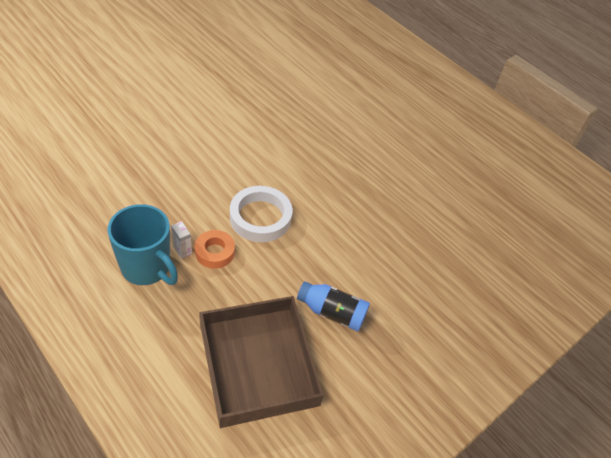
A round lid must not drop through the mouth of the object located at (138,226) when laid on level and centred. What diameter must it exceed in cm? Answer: 7.8 cm.
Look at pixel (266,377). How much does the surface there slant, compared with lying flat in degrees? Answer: 0°.
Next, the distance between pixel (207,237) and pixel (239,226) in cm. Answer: 5.5 cm.
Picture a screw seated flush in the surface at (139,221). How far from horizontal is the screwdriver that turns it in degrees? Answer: 3°.
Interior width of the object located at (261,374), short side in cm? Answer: 13.1 cm.
